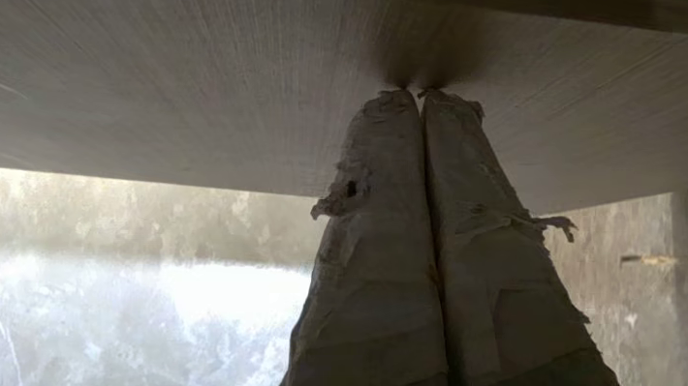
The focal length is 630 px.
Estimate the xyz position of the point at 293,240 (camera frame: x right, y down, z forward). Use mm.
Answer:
(-43, 40, 546)

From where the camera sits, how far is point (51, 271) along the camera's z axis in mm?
529

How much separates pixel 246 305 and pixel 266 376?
6.0 cm

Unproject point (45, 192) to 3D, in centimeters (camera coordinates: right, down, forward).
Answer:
(-25.2, -0.2, 53.8)

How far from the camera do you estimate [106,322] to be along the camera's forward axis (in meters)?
0.527

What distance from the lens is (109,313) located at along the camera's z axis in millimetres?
528

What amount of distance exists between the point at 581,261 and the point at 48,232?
42.9 centimetres

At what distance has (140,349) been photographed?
52.6 centimetres

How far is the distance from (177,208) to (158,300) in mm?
78

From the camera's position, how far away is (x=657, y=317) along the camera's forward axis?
0.362 metres

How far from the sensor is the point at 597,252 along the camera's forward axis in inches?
17.36

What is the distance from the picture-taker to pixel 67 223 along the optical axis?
535 millimetres

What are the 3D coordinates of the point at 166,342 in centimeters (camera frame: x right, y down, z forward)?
(-14.5, 12.2, 52.7)

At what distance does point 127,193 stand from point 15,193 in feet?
0.301

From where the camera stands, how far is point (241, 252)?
0.541 metres

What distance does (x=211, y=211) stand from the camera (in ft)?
1.789
